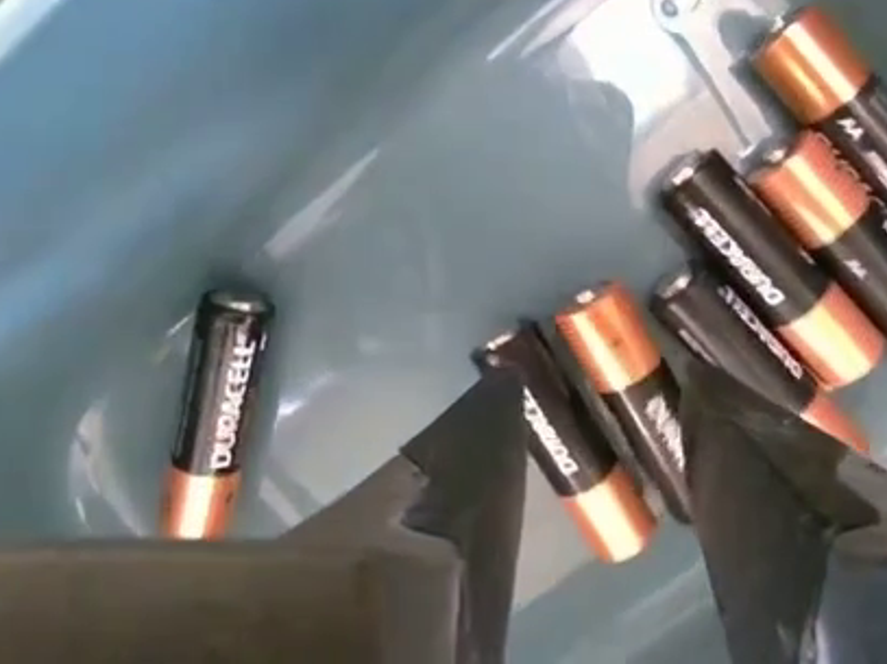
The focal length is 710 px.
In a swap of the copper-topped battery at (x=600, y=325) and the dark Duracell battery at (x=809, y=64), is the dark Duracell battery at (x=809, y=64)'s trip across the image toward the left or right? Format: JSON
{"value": "left"}

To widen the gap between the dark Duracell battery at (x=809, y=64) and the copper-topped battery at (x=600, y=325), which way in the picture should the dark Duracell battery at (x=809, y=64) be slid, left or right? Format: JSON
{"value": "right"}

